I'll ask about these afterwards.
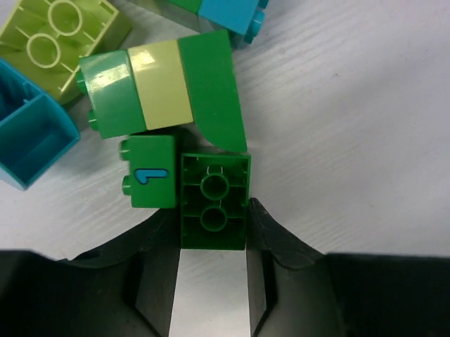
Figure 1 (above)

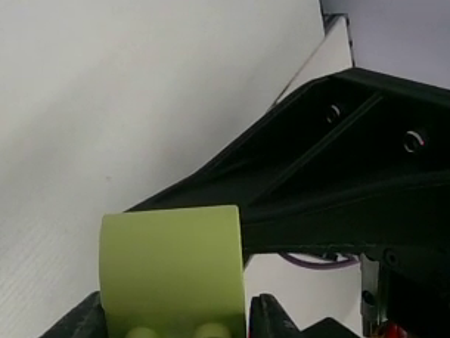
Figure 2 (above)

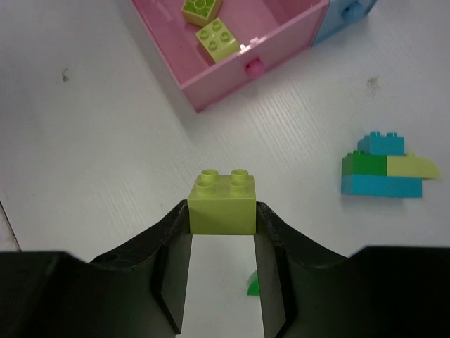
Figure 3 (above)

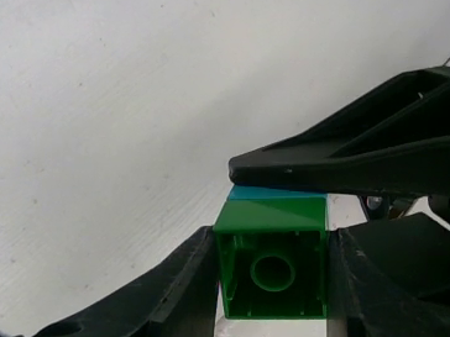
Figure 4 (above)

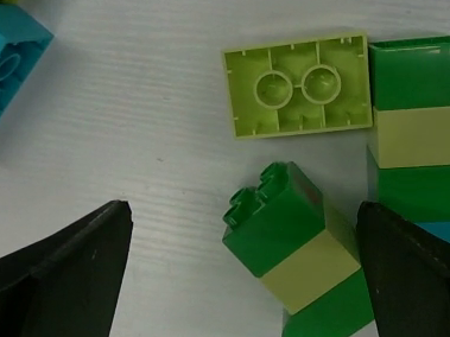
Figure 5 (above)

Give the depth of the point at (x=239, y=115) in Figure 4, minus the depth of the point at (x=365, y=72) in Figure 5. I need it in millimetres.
254 mm

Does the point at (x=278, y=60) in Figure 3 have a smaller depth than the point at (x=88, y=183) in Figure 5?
no

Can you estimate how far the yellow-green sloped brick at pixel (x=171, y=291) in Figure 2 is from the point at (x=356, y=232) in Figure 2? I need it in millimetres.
around 44 mm

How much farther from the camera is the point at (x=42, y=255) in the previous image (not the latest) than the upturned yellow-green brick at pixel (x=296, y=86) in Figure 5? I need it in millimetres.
171 mm

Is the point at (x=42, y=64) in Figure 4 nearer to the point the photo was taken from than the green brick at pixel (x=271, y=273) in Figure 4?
no

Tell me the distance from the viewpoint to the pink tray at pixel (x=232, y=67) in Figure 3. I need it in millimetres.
around 252 mm

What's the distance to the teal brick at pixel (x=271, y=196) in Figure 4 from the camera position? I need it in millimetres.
around 149 mm

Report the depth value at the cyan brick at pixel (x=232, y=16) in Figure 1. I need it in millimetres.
around 100 mm

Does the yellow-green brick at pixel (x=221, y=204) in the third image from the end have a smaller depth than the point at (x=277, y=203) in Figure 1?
yes

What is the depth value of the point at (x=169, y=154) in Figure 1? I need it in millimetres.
around 114 mm

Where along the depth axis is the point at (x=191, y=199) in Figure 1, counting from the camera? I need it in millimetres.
around 131 mm

